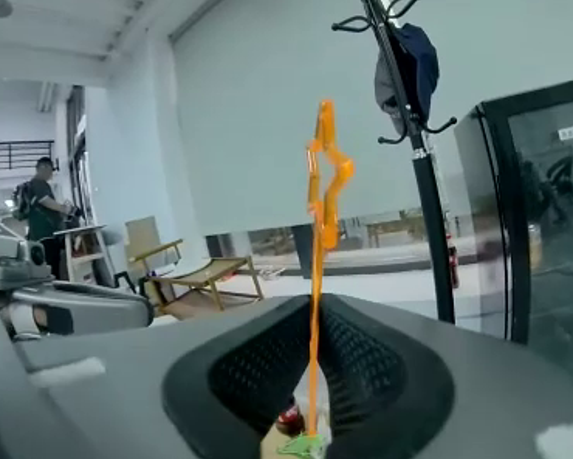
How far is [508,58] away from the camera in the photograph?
519mm

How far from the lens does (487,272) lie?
583 millimetres

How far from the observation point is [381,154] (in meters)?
0.979

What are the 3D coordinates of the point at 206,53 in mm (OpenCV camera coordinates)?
(-624, -1233, 1377)

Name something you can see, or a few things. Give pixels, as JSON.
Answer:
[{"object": "stick", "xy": [319, 242]}]

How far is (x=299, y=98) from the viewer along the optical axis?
3.645ft

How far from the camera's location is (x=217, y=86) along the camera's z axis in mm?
1391

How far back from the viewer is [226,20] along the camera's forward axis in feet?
3.983

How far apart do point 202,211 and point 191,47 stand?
4.265 ft

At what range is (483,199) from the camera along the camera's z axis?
482 millimetres

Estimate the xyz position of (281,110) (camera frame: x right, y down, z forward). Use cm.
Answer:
(-4.3, -65.1, 119.1)

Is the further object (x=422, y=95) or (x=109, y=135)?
(x=109, y=135)

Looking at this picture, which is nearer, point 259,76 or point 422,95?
point 422,95

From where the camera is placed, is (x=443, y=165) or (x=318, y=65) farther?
(x=318, y=65)

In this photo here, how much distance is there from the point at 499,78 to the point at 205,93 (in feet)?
5.737

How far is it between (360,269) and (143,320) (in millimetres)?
1240

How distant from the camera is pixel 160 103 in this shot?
1569 millimetres

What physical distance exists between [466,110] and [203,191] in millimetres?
1707
